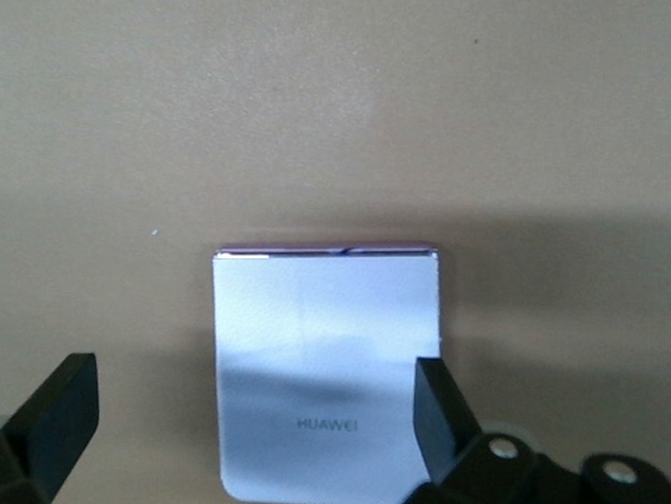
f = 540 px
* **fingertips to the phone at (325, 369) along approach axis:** 0.8 centimetres
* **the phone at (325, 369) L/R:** right
